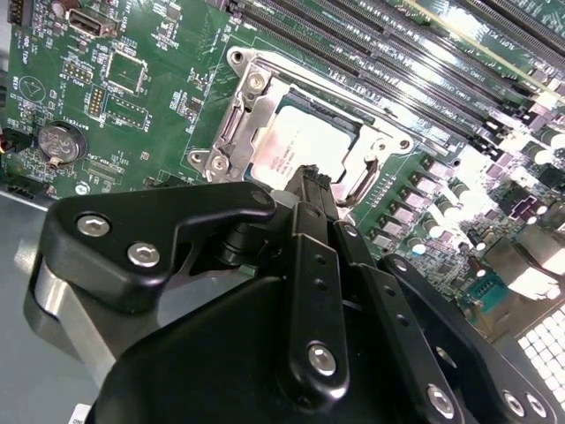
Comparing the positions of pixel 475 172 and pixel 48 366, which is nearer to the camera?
pixel 48 366

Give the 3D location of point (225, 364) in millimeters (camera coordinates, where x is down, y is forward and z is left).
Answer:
(28, 63, 10)

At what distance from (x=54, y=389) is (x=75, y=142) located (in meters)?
0.114

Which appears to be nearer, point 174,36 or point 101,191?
point 174,36

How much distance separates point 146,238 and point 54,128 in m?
0.136

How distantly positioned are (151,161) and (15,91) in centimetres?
7.1

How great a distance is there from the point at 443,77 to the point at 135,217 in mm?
151

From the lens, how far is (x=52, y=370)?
13.6 centimetres

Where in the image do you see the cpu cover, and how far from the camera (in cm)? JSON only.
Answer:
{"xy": [258, 114], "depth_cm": 16.7}

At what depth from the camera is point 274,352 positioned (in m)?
0.070

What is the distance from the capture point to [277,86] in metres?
0.161

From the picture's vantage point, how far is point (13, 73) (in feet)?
0.545

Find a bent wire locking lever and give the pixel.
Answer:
(362, 181)

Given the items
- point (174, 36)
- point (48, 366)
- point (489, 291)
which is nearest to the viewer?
point (48, 366)

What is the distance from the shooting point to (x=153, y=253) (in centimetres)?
7.5

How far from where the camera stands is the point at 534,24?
0.493 feet

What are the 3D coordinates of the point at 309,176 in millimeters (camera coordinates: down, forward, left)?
(-15, 159, -13)

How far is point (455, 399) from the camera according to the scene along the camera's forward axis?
0.225 feet

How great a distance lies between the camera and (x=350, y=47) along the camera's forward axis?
0.156 metres
